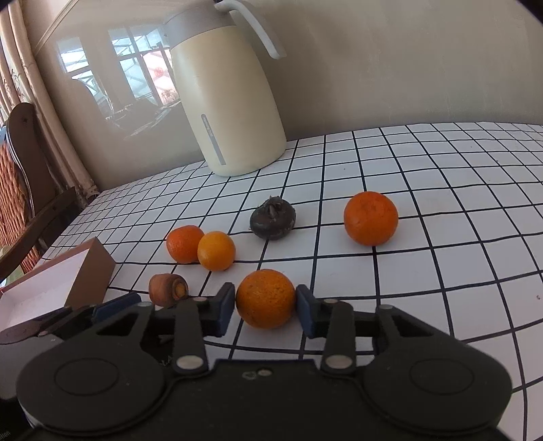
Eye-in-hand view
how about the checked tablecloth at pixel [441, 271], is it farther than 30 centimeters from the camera No
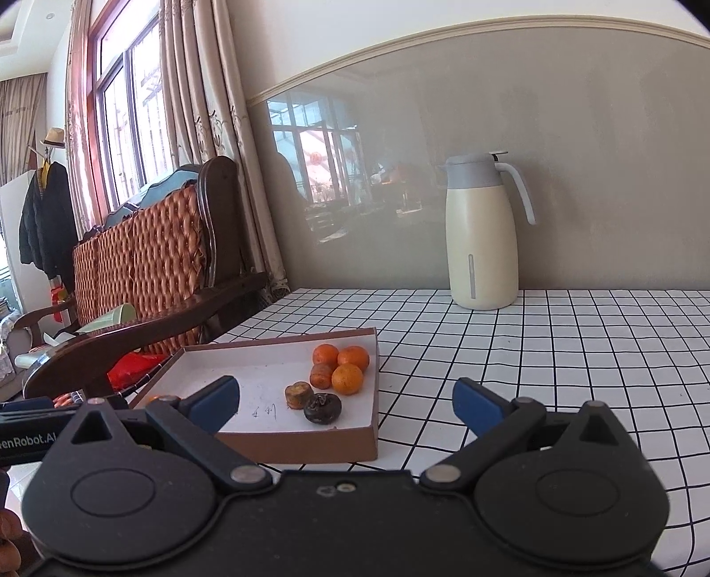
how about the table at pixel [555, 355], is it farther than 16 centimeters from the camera Yes
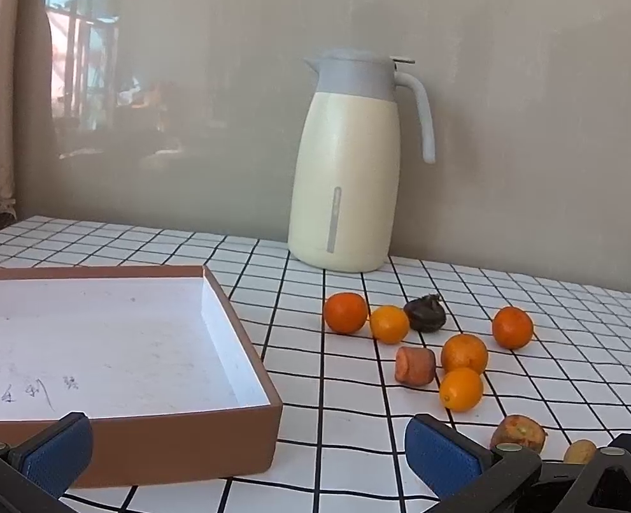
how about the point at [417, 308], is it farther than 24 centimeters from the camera Yes
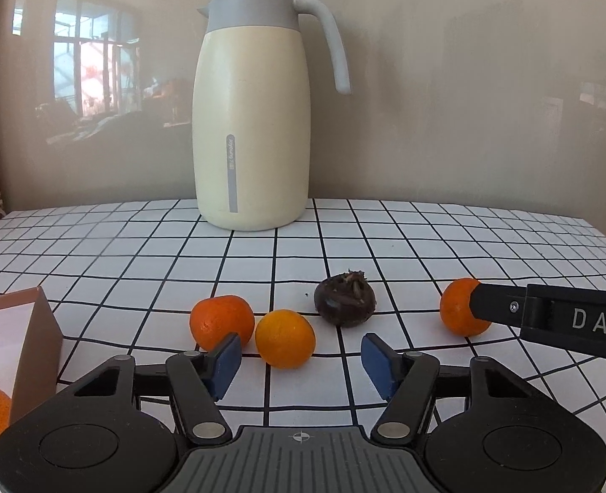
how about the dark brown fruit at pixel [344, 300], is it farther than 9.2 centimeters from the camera Yes
